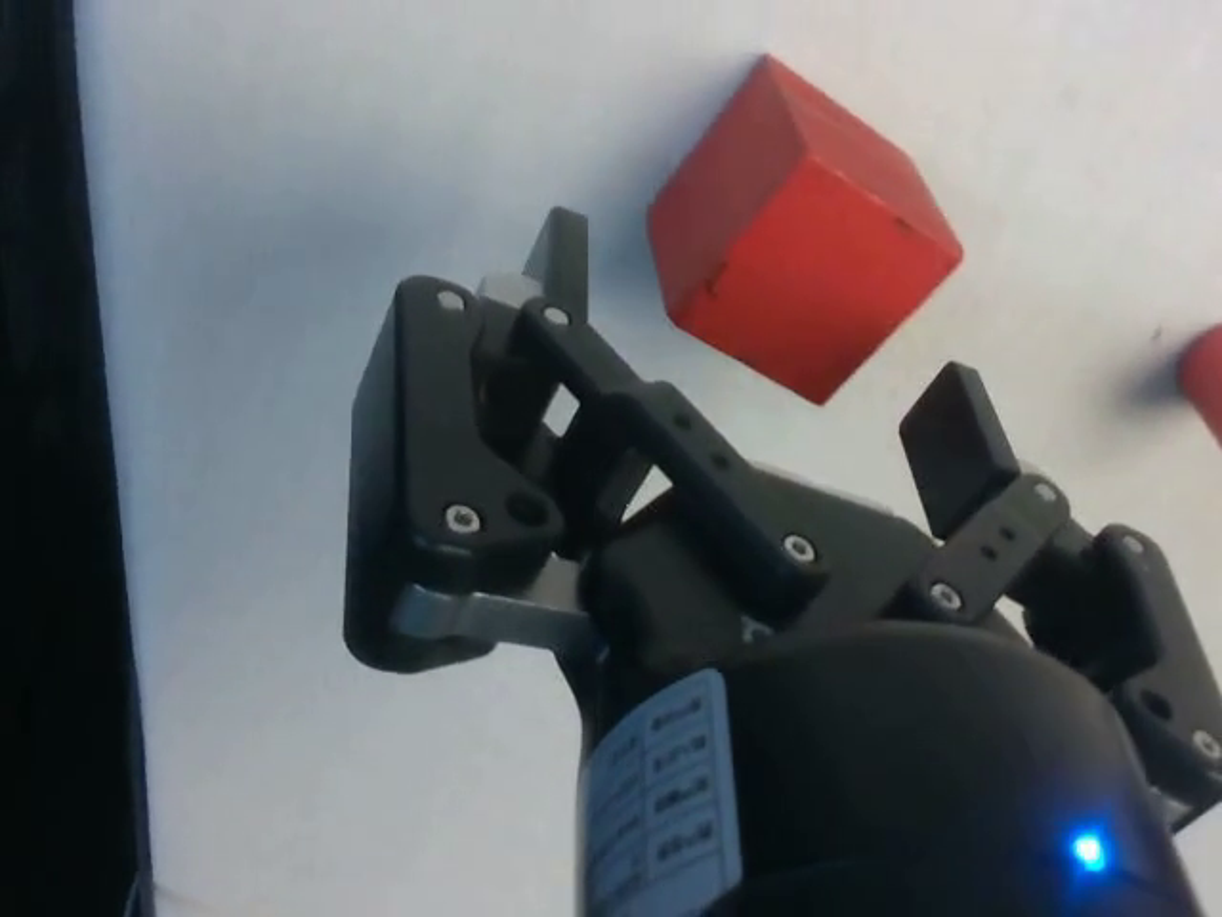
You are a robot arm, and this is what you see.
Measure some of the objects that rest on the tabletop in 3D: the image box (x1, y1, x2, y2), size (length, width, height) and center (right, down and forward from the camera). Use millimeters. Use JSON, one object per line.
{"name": "red cube", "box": [649, 57, 962, 403], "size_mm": [52, 49, 52], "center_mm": [43, -57, 281]}

